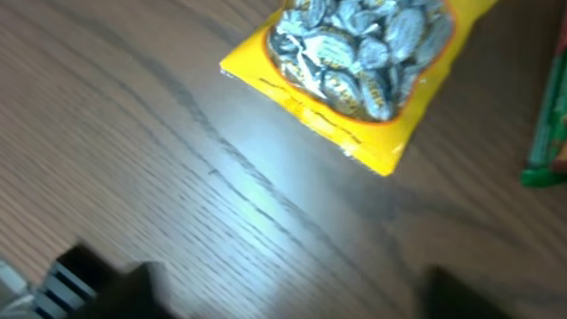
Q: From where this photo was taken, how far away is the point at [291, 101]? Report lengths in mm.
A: 210
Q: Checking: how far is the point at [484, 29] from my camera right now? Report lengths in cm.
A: 19.7
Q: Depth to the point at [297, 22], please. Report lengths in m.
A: 0.195
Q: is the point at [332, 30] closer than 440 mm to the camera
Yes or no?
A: yes
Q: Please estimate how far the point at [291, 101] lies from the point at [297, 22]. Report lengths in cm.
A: 4.2
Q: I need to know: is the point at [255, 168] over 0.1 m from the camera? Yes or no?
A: yes
